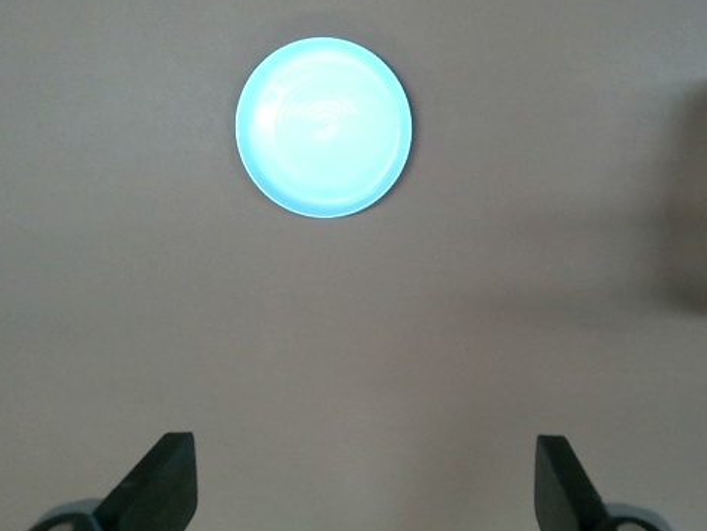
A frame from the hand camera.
**Depth estimate for the blue plate near (x=324, y=126), please. Answer in m.**
0.616

**What is the true 3D distance from the surface at (x=221, y=157) to the blue plate near (x=324, y=126) (m)?**
0.120

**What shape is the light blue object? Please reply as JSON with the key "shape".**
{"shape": "circle"}

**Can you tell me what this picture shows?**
A bright, light blue round disc lies on a plain grey surface, with two black gripper fingers at the bottom corners and a blurry shadow on the right.

**Report the depth value at the surface at (x=70, y=454). Answer in m.**
0.737

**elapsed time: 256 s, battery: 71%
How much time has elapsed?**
The elapsed time is 256 s.

**depth of the surface at (x=582, y=23)
Answer in m.**
0.572

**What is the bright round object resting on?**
A plain grey surface

